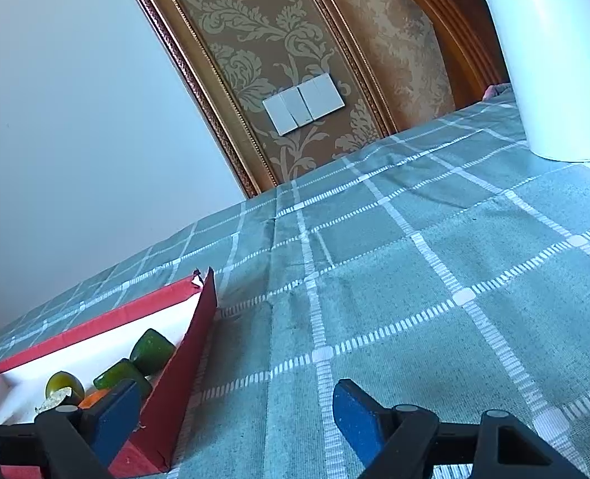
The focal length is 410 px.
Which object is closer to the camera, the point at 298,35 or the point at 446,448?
the point at 446,448

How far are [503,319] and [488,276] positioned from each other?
44mm

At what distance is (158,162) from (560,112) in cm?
80.6

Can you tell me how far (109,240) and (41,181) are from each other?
0.224 metres

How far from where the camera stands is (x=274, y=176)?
0.923 metres

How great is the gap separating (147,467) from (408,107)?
1.044 metres

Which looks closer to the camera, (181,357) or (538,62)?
(181,357)

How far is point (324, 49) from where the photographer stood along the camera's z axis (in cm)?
90.3

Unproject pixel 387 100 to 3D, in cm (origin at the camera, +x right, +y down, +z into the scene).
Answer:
(24.4, -36.0, 101.9)

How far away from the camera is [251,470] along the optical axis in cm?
17.3

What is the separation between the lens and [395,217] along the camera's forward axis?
377mm

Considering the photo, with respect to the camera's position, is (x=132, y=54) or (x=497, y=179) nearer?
(x=497, y=179)

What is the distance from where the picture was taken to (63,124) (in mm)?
828

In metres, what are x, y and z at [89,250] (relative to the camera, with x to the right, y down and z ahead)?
(-0.484, 0.017, 0.902)

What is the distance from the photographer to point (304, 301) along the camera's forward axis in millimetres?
304

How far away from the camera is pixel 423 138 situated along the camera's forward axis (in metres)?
0.582

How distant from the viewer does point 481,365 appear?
175 millimetres

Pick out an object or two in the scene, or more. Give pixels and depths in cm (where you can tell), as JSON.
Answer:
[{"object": "box", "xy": [186, 362], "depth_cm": 25.8}, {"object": "white electric kettle", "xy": [576, 39]}]
